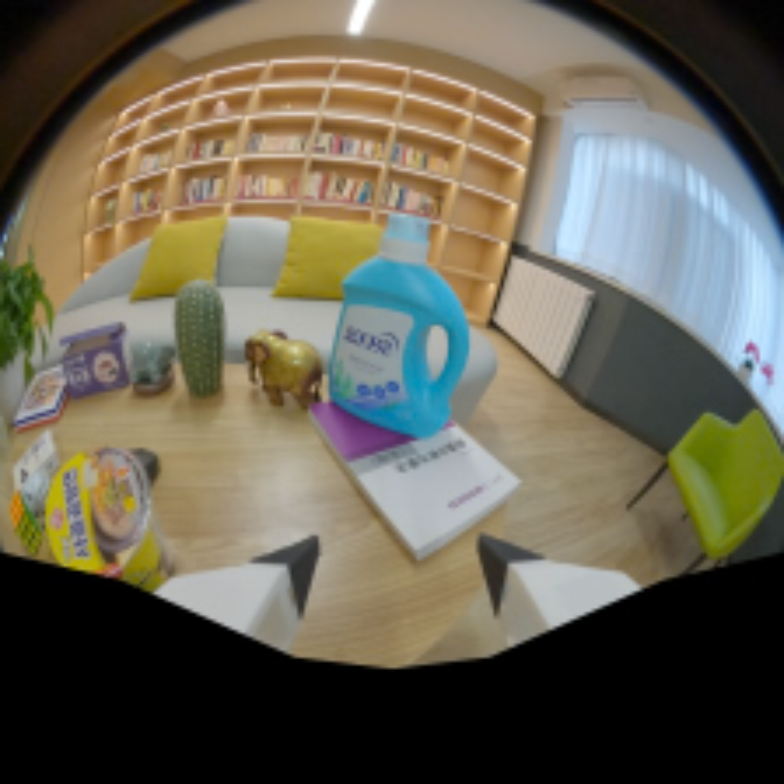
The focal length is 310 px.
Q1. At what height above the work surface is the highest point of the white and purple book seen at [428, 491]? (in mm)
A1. 20 millimetres

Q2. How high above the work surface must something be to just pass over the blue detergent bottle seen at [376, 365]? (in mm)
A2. 283 millimetres

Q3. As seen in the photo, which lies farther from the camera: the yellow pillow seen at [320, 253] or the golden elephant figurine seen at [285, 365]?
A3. the yellow pillow

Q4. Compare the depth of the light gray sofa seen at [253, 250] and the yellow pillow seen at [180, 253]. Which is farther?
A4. the light gray sofa

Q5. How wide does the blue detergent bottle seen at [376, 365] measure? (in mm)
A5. 152 millimetres

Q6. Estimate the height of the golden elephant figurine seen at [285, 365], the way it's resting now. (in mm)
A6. 97 millimetres

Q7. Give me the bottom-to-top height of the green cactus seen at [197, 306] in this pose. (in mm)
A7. 175 millimetres

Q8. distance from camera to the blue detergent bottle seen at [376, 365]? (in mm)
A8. 387 millimetres

